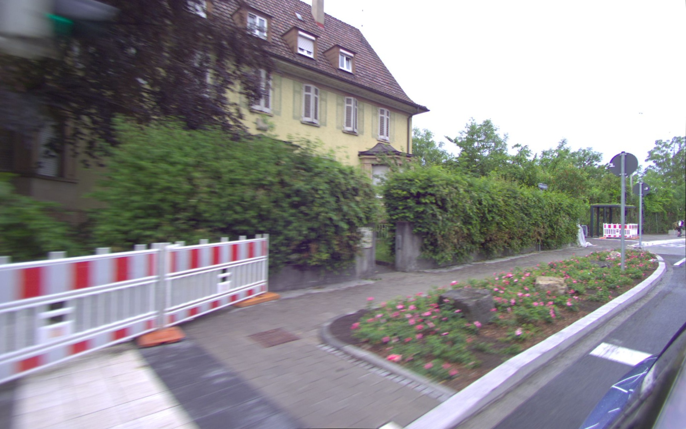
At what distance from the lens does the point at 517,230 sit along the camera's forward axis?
1265 centimetres

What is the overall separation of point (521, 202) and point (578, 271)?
4487mm

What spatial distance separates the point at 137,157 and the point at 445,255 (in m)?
7.89

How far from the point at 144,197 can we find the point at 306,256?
10.1ft

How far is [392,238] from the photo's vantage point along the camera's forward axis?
33.0ft

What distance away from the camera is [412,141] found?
20.7m

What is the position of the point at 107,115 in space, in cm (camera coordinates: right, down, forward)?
(-518, -205, 797)

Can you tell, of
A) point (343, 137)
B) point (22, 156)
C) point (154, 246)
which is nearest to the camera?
point (154, 246)

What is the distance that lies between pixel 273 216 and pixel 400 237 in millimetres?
4428

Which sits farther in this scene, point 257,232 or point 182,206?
point 257,232

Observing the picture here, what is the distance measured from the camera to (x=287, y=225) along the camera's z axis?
637 centimetres

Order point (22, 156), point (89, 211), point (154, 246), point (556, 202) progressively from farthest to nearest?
point (556, 202) > point (22, 156) > point (89, 211) > point (154, 246)

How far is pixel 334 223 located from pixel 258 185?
1728mm

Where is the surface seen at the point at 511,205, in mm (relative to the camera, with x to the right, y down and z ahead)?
(5774, -158, 11833)

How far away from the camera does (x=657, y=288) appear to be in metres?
7.48

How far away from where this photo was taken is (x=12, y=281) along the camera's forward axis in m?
2.84

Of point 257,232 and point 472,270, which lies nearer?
point 257,232

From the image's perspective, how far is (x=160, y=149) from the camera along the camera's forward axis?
5069 millimetres

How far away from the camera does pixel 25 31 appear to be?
61.1 inches

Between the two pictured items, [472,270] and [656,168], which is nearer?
[472,270]

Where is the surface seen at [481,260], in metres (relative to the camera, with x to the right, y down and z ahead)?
(4.61, 1.56, 11.43)

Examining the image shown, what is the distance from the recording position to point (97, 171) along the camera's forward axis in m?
5.35

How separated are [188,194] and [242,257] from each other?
120cm
